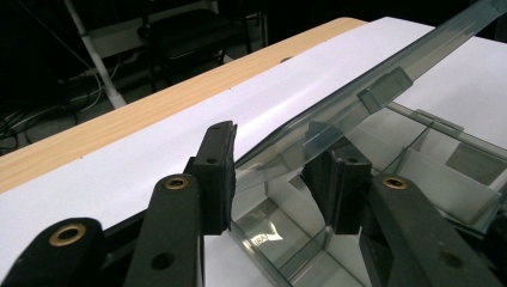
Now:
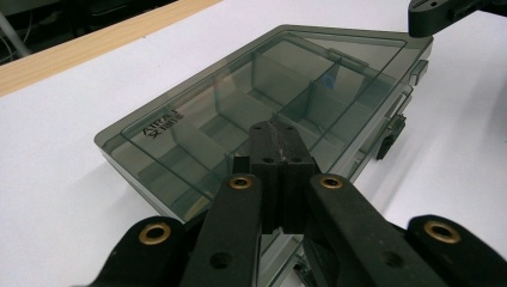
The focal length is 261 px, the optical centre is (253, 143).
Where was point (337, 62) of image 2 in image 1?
[429, 126]
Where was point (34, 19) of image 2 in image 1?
[120, 61]
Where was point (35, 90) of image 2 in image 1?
[143, 135]
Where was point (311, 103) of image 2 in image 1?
[403, 166]
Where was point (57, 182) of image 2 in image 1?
hidden
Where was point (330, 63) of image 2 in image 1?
[422, 128]
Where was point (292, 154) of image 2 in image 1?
on the gripper
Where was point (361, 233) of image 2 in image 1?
on the gripper
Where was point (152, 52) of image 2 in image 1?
[238, 103]
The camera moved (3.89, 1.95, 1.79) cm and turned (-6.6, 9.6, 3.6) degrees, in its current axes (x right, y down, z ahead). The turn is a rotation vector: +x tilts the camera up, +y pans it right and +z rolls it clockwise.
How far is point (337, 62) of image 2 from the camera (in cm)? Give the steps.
In image 1: (429, 126)
Lens distortion: small
With the camera's turn undone = (429, 126) rotated by (6.6, -9.6, -3.6) degrees = (371, 89)
Parallax in x = 371 - 337 = 34 px
Pixels from centre = 371 - 253 = 118 px
Depth = (focal length * move right - pixels from centre * move ahead) / parallax = (261 * 3.89 - 118 * 1.79) / 34 = (1015.29 - 211.22) / 34 = 804.07 / 34 = 23.6 cm
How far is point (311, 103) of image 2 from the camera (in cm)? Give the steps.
In image 1: (403, 166)
Lens distortion: small
With the camera's turn undone = (403, 166) rotated by (6.6, -9.6, -3.6) degrees = (349, 128)
Parallax in x = 349 - 311 = 38 px
Pixels from centre = 349 - 253 = 96 px
Depth = (focal length * move right - pixels from centre * move ahead) / parallax = (261 * 3.89 - 96 * 1.79) / 38 = (1015.29 - 171.84) / 38 = 843.45 / 38 = 22.2 cm
